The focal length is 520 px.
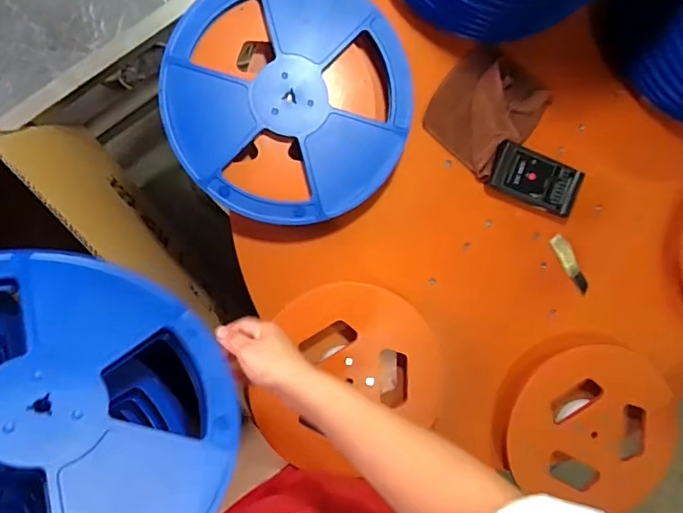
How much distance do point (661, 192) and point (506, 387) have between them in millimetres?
409

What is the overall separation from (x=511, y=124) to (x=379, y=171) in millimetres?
210

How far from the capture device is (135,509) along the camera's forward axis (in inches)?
15.46

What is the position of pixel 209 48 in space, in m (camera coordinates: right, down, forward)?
(-0.172, -0.270, 0.665)

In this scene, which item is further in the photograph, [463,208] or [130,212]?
[130,212]

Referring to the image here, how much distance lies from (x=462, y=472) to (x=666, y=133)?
74.5 centimetres

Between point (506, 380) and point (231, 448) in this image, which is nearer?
point (231, 448)

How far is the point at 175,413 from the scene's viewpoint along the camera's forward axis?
22.25 inches

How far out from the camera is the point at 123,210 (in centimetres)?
86.0

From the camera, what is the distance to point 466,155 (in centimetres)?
76.0

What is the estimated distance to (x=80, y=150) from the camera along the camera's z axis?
0.865 m

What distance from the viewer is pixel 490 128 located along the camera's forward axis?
2.454 feet

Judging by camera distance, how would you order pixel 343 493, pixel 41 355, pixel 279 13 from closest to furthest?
pixel 41 355, pixel 343 493, pixel 279 13

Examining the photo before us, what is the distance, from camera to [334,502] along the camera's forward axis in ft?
1.891

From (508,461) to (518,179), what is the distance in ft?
1.359

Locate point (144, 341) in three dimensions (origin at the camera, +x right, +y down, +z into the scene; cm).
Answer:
(-19.2, 8.2, 49.7)

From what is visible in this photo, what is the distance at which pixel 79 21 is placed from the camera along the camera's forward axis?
0.717 metres

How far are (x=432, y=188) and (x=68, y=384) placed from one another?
537mm

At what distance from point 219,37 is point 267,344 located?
41.2 cm

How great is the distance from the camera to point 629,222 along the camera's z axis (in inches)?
35.68

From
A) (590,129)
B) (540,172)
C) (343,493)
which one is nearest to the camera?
(343,493)

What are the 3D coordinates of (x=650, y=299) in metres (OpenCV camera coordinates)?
(0.515, 0.071, 0.870)
